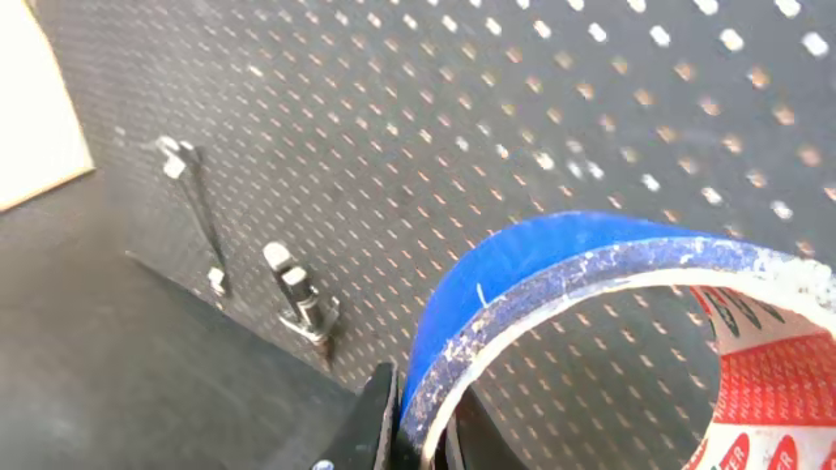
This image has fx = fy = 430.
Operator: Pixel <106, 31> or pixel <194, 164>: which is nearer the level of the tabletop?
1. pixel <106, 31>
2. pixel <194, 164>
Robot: 2.
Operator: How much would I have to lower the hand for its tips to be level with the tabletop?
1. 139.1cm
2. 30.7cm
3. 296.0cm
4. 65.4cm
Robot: 2.
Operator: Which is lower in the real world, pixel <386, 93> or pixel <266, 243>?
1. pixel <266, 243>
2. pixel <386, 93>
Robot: 1.
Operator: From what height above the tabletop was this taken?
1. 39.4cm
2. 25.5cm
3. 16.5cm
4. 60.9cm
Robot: 1.
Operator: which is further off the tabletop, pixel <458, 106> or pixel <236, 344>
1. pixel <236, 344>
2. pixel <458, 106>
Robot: 2.
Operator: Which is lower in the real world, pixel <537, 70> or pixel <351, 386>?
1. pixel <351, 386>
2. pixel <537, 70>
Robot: 1.
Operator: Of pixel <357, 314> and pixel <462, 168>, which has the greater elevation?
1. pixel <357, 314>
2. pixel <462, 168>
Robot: 2.
